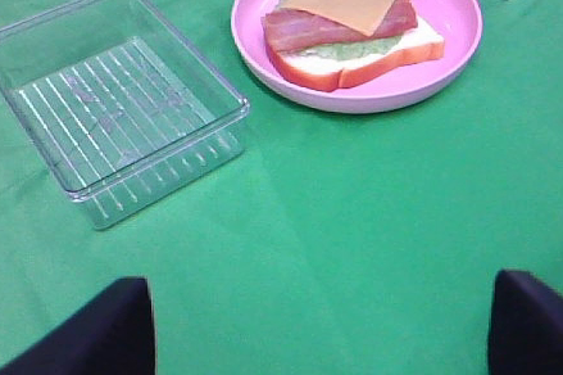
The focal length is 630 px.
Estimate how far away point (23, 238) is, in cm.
42.6
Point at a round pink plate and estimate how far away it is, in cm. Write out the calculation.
Position in the image: (445, 3)
Endpoints: (232, 27), (481, 27)
Span in pixels = 481 - 232 = 249 px
Real span ≈ 20.6 cm
Depth = focal length · real span / span in pixels = 630 · 20.6 / 249 = 52.1 cm
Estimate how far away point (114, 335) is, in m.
0.098
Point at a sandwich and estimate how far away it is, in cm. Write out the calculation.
Position in the image: (349, 26)
Endpoints: (269, 53), (412, 4)
Span in pixels = √((412 - 269)² + (53 - 4)²) = 151 px
Real span ≈ 12.9 cm
Depth = focal length · real span / span in pixels = 630 · 12.9 / 151 = 53.8 cm
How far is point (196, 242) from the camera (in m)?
0.423
